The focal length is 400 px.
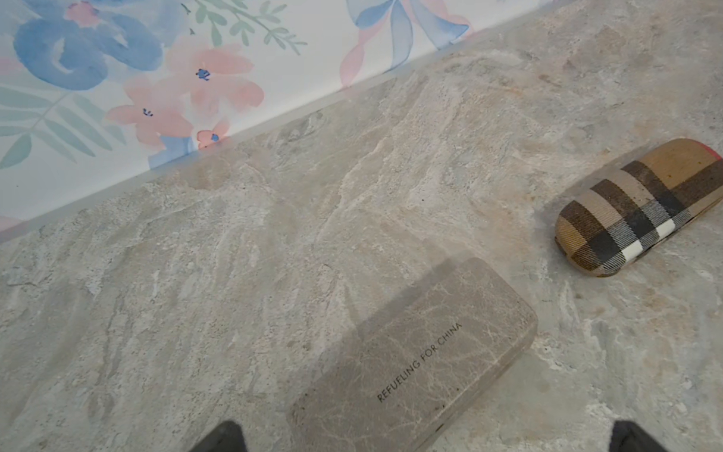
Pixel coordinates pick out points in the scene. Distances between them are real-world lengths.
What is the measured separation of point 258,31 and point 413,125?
7.29 inches

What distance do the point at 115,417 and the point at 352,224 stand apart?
212mm

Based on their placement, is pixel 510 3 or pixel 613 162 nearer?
pixel 613 162

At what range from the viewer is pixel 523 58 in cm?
45.6

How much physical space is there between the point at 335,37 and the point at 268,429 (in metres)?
0.380

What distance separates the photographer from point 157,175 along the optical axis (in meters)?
0.459

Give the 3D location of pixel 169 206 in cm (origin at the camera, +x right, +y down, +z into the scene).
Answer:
(-18.0, -1.9, 42.9)

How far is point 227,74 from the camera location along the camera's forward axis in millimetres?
454

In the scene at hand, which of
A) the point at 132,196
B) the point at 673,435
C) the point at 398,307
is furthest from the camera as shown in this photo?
the point at 132,196

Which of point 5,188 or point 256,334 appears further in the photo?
point 5,188

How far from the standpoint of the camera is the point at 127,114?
0.446 meters

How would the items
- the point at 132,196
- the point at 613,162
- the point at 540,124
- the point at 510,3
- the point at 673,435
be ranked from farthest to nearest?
the point at 510,3 → the point at 132,196 → the point at 540,124 → the point at 613,162 → the point at 673,435

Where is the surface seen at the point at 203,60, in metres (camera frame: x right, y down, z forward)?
(-0.155, -0.159, 0.436)

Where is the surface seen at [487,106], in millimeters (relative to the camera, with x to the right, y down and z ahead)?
(140, -123, 420)

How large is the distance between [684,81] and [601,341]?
0.315m

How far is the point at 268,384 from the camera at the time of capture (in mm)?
305

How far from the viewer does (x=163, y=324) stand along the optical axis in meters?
0.354

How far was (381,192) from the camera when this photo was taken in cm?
38.3

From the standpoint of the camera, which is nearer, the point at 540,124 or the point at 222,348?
the point at 222,348

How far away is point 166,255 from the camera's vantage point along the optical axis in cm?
39.5

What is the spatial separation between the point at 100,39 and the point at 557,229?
426mm

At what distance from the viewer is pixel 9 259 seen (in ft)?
1.423

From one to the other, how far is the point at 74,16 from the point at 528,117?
16.54 inches
